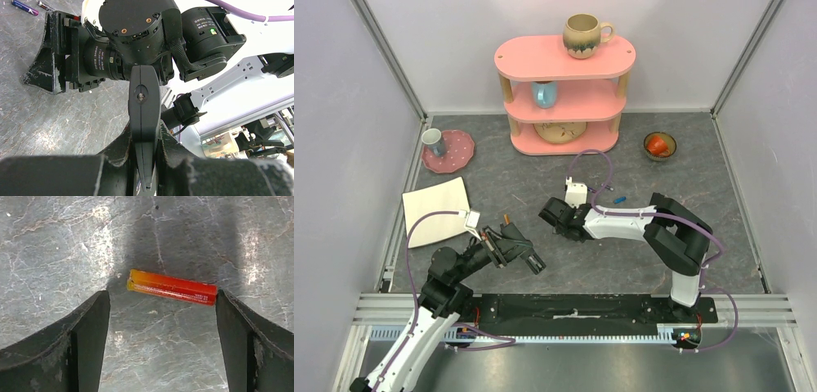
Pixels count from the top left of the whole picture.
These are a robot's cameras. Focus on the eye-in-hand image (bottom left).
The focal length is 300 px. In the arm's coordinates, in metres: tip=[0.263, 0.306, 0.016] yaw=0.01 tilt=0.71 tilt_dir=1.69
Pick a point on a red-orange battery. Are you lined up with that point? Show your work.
Red-orange battery: pixel (171, 288)
Going straight down, the gripper lands at: (161, 299)
Gap right in the image: about 0.005 m
Gap up in the image: about 0.007 m
Image right, in the arm's axes = (cos(yaw), sin(yaw)) = (cos(0.01), sin(0.01)) = (1.000, 0.010)
Image up, in the arm's axes = (-sin(yaw), cos(yaw)) = (-0.010, 1.000)
Move = gap right * image right + gap up * image up = 0.005 * (1.000, 0.010) + 0.007 * (-0.010, 1.000) = (0.005, 0.007) m
New position = tip + move = (0.263, 0.306) + (0.005, 0.007) = (0.268, 0.313) m
Length of the move = sqrt(0.005^2 + 0.007^2) = 0.009 m
Lined up (within 0.02 m)? 0.009 < 0.02, so yes
